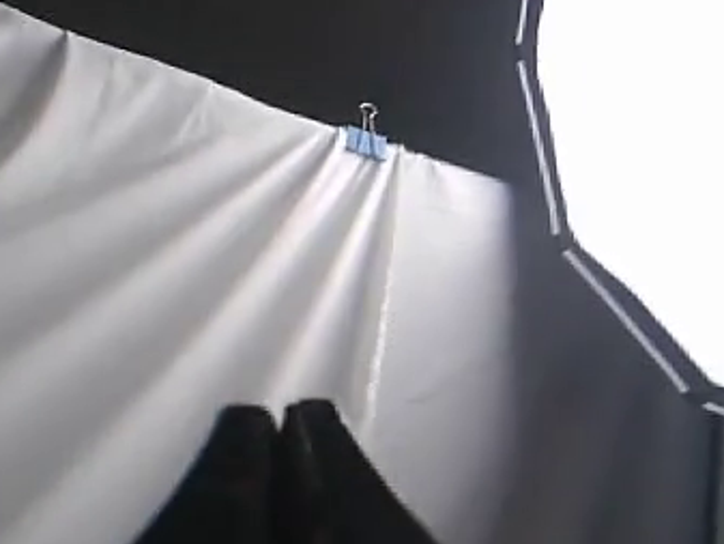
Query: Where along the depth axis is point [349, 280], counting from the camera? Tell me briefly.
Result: It's 1.28 m away.
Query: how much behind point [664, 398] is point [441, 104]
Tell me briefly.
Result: It's 1.12 m farther away.
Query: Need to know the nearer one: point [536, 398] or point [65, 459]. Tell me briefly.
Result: Point [65, 459] is in front.
